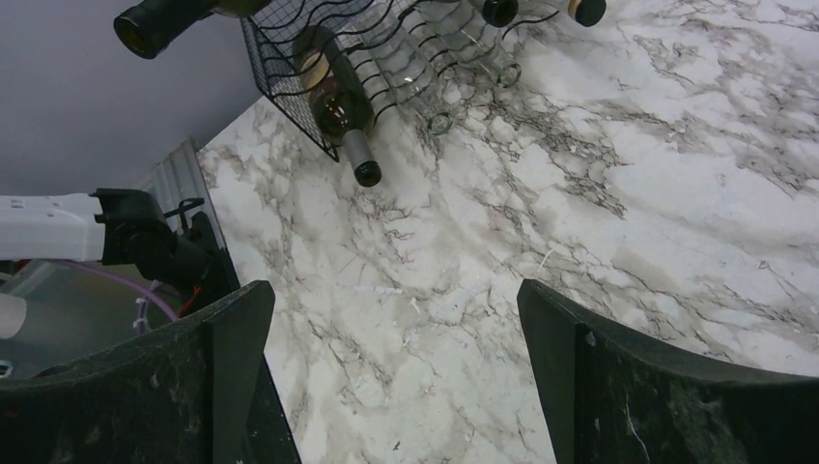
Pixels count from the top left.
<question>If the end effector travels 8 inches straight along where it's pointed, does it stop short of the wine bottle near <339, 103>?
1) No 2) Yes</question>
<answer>2</answer>
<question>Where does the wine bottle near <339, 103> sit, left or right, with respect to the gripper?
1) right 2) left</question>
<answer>2</answer>
